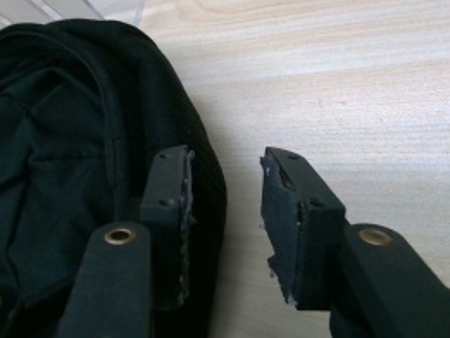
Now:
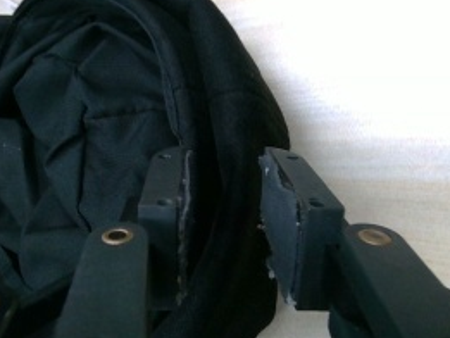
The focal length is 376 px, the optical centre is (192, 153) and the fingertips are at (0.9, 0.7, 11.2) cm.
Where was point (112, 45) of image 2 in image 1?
[67, 90]
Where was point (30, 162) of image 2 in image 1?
out of view
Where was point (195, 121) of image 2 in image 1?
[131, 172]
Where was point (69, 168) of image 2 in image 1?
[6, 209]
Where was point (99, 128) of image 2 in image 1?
[42, 171]
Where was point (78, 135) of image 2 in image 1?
[20, 176]
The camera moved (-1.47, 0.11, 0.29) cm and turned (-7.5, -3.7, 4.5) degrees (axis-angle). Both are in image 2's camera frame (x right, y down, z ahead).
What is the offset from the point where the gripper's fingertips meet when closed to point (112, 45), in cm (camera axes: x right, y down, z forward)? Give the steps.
Match in image 1: (67, 90)
Lens distortion: small
Without the rotation = (67, 90) rotated by (7.5, 3.7, -4.5) degrees = (84, 49)
Disparity in x = 84 - 112 = -28 px
Pixels from centre = 84 - 192 = -108 px
Depth = (focal length * move right - pixels from centre * move ahead) / disparity = (376 * (-1.47) - (-108) * 0.29) / (-28) = (-552.72 - (-31.32)) / (-28) = -521.4 / (-28) = 18.6 cm
Right of the camera = (x - centre x) * depth / focal length = (112 - 192) * 18.6 / 376 = -4.0 cm
Down from the camera = (y - centre y) * depth / focal length = (45 - 153) * 18.6 / 376 = -5.3 cm
Offset = (right, down, depth) - fingertips = (-4.0, -5.3, 18.6) - (0.9, 0.7, 11.2) = (-4.9, -6.0, 7.4) cm
Between the fingers? no
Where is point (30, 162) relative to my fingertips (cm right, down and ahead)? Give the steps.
Match in image 1: out of view, so can't triangulate
Estimated depth ≈ 21.7 cm
Right of the camera = (x - centre x) * depth / focal length = (30 - 192) * 21.7 / 376 = -9.3 cm
Down from the camera = (y - centre y) * depth / focal length = (162 - 153) * 21.7 / 376 = 0.5 cm
Offset = (right, down, depth) - fingertips = (-9.3, 0.5, 21.7) - (0.9, 0.7, 11.2) = (-10.2, -0.2, 10.5) cm
Between the fingers? no
